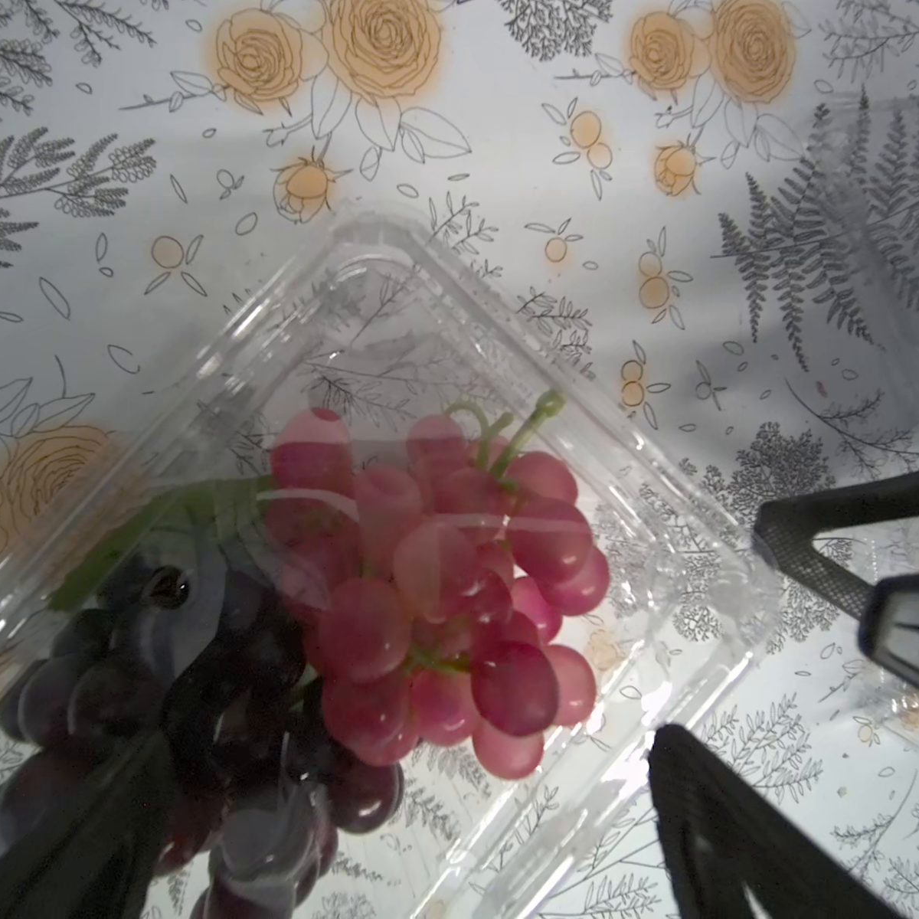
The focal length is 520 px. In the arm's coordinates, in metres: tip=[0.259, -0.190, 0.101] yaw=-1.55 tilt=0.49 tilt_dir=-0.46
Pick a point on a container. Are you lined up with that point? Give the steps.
Container: at (373, 333)
Where the gripper would land: (344, 603)
Error right in the picture ≈ 0.011 m
Error up in the picture ≈ 0.087 m
Picture right, in the arm's axes = (cos(yaw), sin(yaw)) = (cos(-1.55), sin(-1.55)) = (0.021, -1.000)
Picture up, in the arm's axes = (-sin(yaw), cos(yaw)) = (1.000, 0.021)
Move = error right × picture right + error up × picture up = 0.011 × (0.021, -1.000) + 0.087 × (1.000, 0.021) = (0.087, -0.009) m
New position = tip + move = (0.259, -0.190) + (0.087, -0.009) = (0.346, -0.199) m
Distance to move = √(0.087² + (-0.009)²) = 0.087 m
Lined up (within 0.02 m)? 0.087 ≥ 0.02, so no
